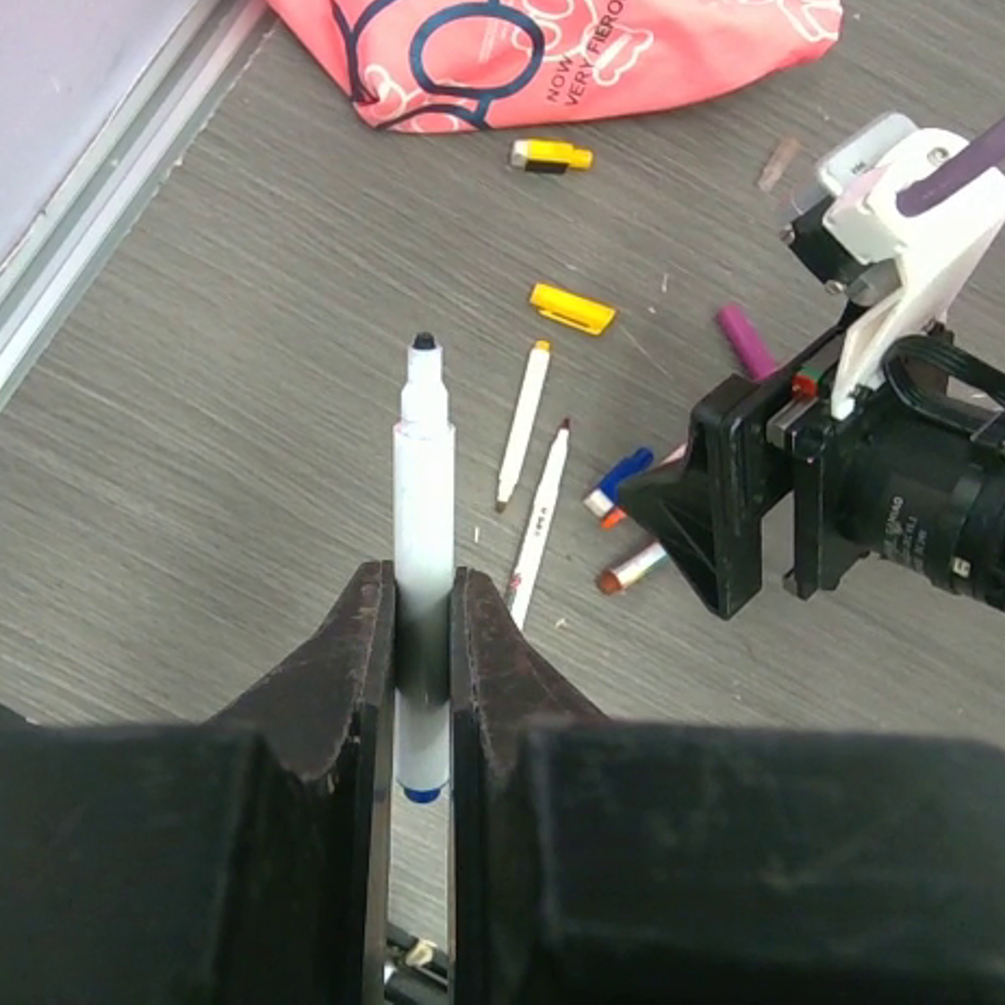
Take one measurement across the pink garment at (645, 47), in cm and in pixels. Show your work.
Actual size ~ 25.8 cm
Edge pixels: (307, 47), (830, 47)
Size in the image = 830 - 307 = 523 px
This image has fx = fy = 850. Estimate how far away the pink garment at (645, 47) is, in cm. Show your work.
Distance = focal length * actual size / size in the image = 850 * 25.8 / 523 = 41.9 cm
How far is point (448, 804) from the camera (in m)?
0.379
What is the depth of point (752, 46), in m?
0.406
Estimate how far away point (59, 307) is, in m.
0.410
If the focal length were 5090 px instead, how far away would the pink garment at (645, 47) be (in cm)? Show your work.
Distance = focal length * actual size / size in the image = 5090 * 25.8 / 523 = 251.1 cm
